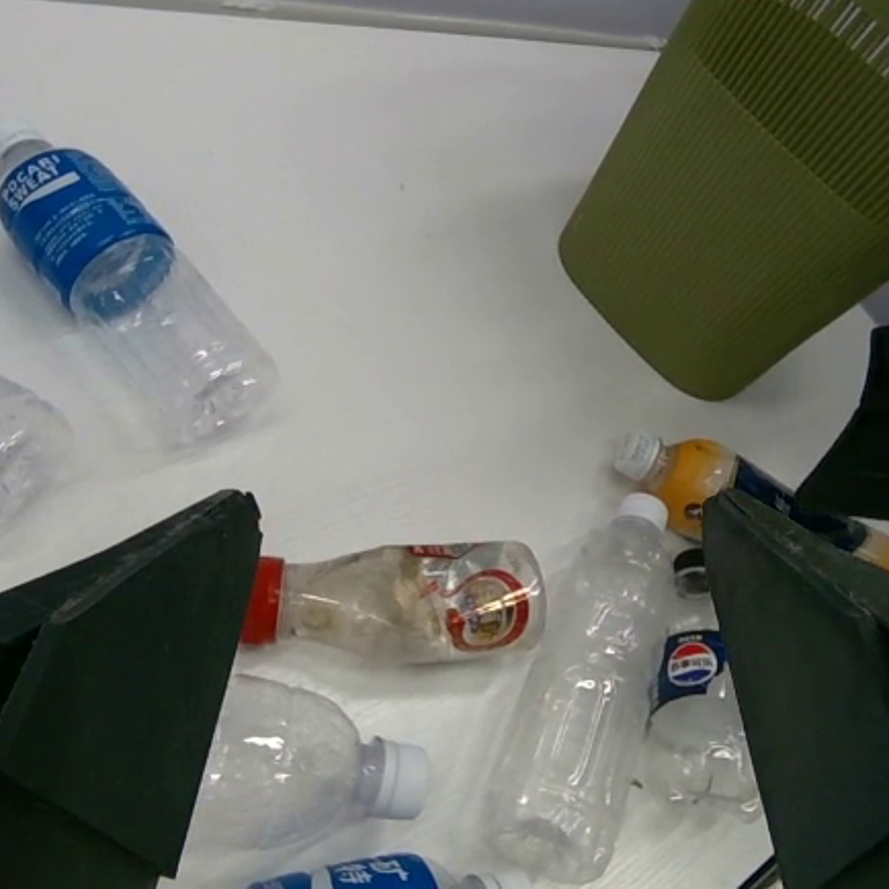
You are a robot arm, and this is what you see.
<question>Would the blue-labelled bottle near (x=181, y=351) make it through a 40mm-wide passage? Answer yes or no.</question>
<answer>no</answer>
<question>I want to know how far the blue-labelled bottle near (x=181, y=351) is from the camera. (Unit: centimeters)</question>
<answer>I'd estimate 42.9cm.</answer>
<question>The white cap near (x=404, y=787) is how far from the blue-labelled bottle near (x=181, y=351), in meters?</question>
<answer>Best guess: 0.250m.</answer>
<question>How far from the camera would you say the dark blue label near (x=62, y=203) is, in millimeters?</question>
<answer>About 397mm from the camera.</answer>
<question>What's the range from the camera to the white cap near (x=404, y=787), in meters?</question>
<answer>Its depth is about 0.335m.</answer>
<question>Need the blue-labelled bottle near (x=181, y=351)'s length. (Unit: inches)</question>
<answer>Maybe 8.1in.</answer>
